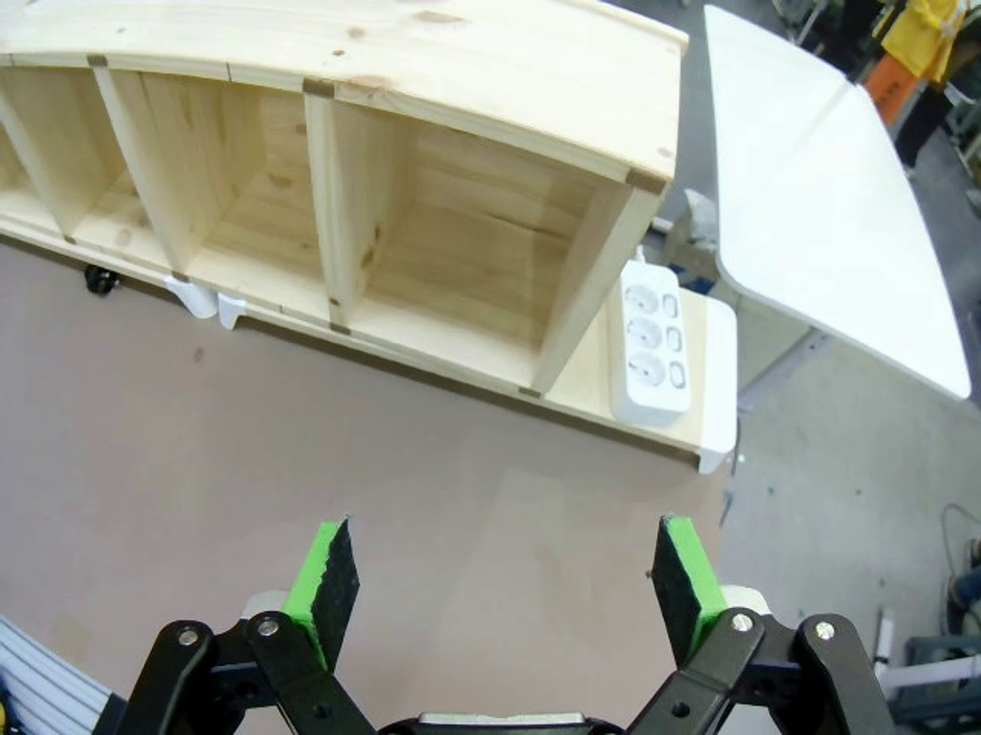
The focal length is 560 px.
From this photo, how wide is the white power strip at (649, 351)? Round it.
3 inches
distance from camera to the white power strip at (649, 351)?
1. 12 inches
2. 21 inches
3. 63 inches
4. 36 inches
2
